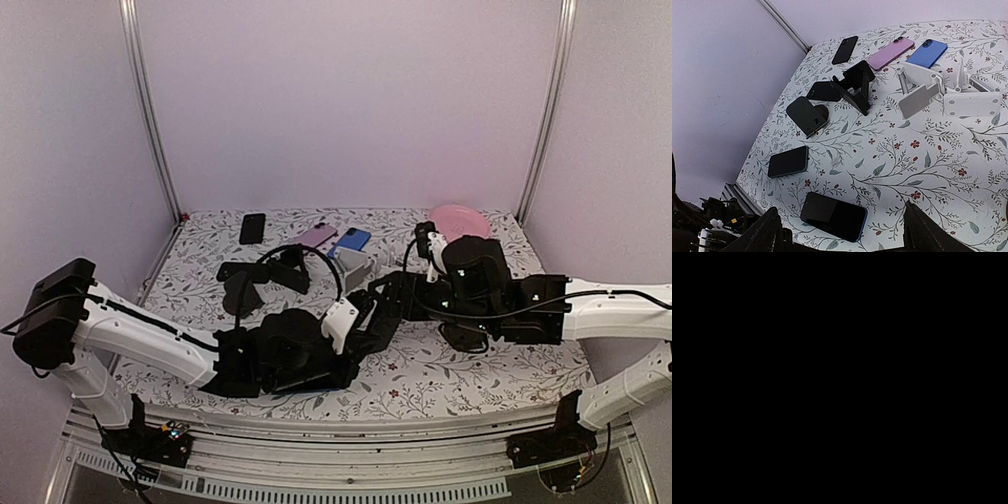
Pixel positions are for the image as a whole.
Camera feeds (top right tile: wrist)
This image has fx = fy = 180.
how far away is the spot at pixel <834, 114> from the camera in this shot
(in centimetres) No need to be exact. Reply in plain English. 47 cm, roughly.
how far away is the dark phone located at <788, 161> from the camera in this shot
(in centimetres) No need to be exact. Reply in plain English. 46 cm, roughly.
how far away is the spot at pixel <846, 197> from the camera in this shot
(in centimetres) No need to be exact. Reply in plain English. 34 cm, roughly.
